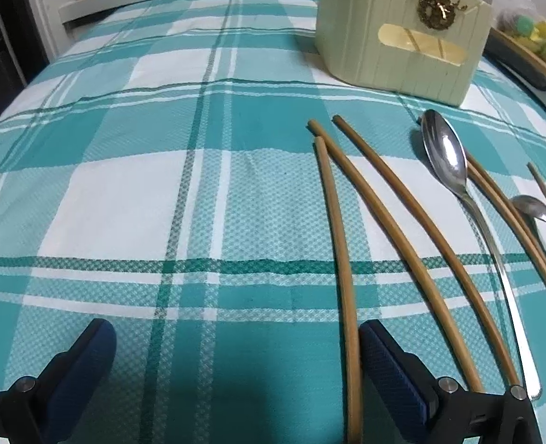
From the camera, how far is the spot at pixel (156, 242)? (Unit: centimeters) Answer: 13.1
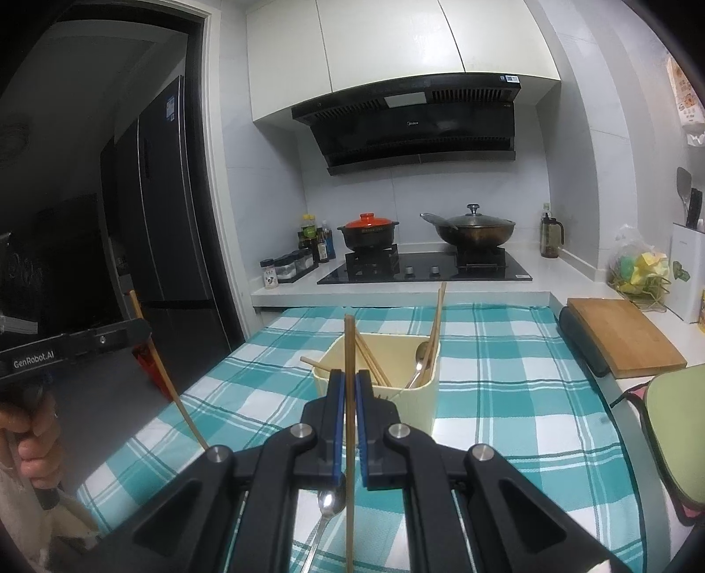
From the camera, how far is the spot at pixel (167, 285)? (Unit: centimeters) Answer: 112.0
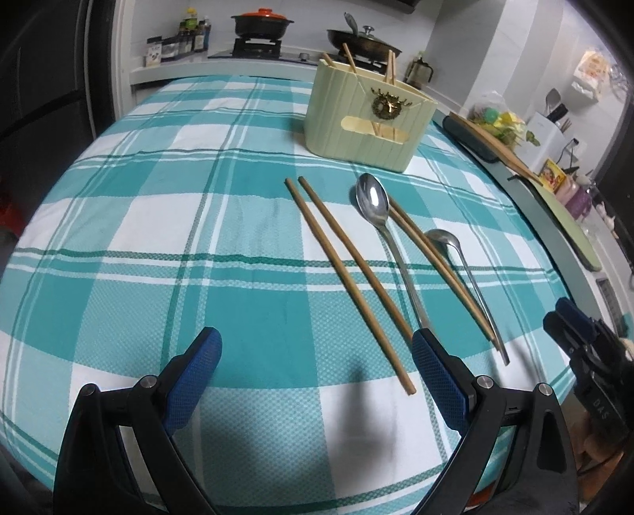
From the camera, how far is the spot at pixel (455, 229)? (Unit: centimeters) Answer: 28.1
